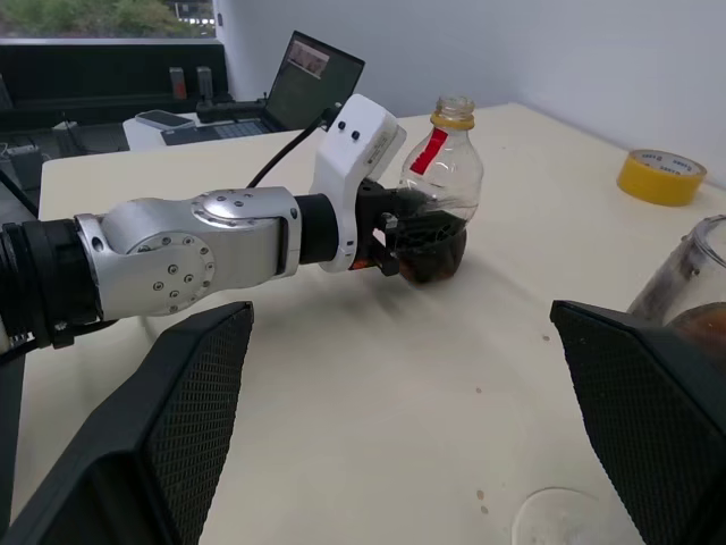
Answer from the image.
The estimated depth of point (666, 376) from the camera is 7 cm.
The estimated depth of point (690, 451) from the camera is 6 cm.
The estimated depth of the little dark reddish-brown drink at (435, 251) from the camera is 36 cm.
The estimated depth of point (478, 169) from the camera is 36 cm.
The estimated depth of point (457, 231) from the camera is 37 cm.
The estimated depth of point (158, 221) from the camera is 25 cm.
